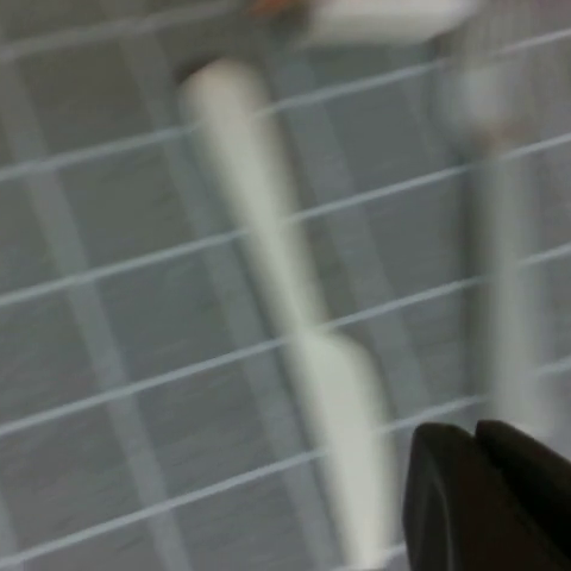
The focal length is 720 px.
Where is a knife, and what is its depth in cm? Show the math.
Location: (287, 297)
Edges: (218, 62), (389, 547)
Apparent span = √((389 - 218)² + (547 - 62)²) = 514 px
Physical span ≈ 18.2 cm
Depth = focal length × physical span / apparent span = 720 × 18.2 / 514 = 25.5 cm
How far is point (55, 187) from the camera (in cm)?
24.3
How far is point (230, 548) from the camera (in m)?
0.24
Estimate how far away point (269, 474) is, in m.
0.25
